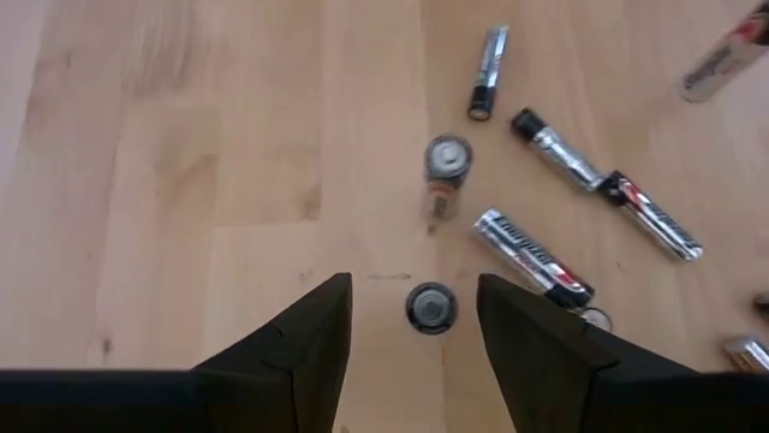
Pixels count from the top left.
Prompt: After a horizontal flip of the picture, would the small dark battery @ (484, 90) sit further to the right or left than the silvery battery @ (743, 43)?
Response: Right.

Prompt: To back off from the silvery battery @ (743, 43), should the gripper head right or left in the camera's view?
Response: Left.

